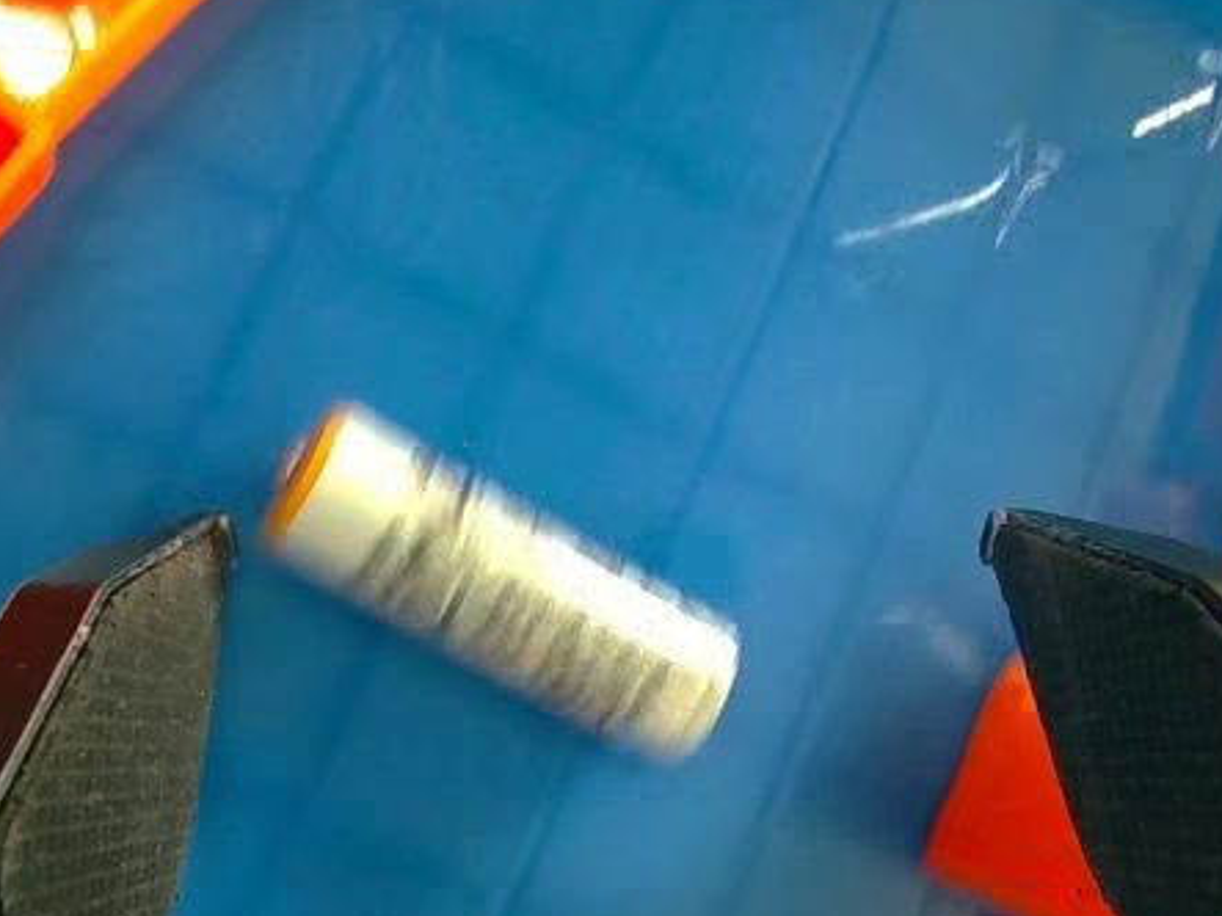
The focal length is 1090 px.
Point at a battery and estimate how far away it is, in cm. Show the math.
Position in the image: (508, 580)
Opposite edges: (285, 463), (718, 717)
Size in the image = √((718 - 285)² + (717 - 463)²) = 502 px
Physical size ≈ 5.2 cm
Depth = focal length × physical size / size in the image = 1090 × 5.2 / 502 = 11.3 cm
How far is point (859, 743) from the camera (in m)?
0.127
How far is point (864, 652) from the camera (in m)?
0.128
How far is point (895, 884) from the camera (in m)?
0.128
